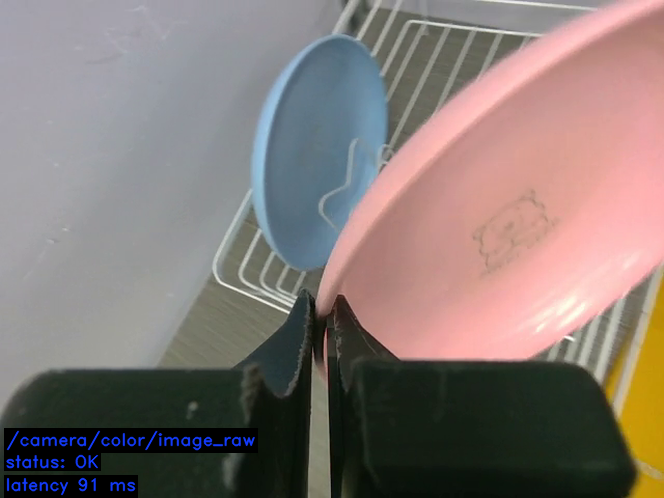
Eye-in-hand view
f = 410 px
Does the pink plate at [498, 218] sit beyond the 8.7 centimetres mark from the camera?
Yes
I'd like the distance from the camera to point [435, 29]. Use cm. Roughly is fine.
49
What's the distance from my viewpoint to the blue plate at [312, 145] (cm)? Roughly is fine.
34
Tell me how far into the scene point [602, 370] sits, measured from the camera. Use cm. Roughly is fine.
33
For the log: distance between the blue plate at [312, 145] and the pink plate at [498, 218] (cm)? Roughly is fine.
21
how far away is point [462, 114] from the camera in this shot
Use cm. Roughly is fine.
10
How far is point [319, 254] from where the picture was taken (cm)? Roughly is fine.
38
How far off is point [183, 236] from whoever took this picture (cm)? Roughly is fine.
46
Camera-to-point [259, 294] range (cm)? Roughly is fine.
46
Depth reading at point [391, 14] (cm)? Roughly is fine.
50
